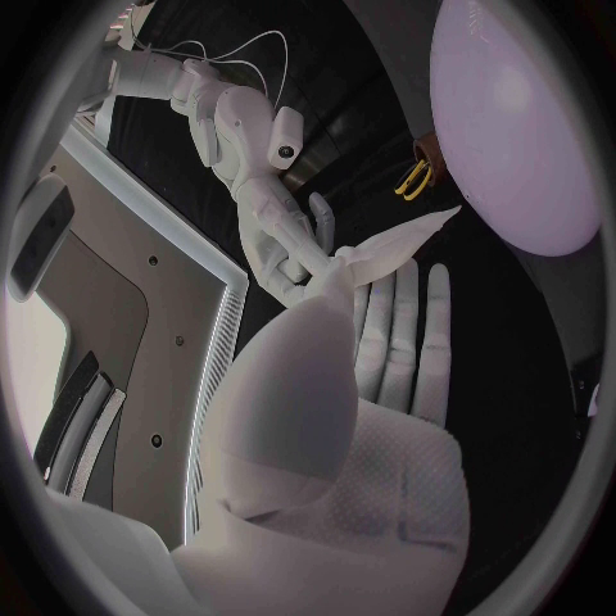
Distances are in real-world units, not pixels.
1. The spot at [194, 395] and the spot at [321, 179]: distance?
1544 mm
2. Judge whether the spot at [194, 395] lies more than 2300 mm away from the camera.
no
3. How much farther from the viewer is the spot at [321, 179] than the spot at [317, 137]?
194 mm
4. What is the depth value of the spot at [273, 308]?
1187 mm
5. Along the viewing direction, how far away is the spot at [195, 315]?
1202 mm
6. What's the camera's distance to the spot at [194, 399]?
1049 mm
7. Need depth of the spot at [180, 234] from the camera.
1183 mm
8. Calculate the distance from the spot at [180, 234] to the spot at [273, 308].
981 mm
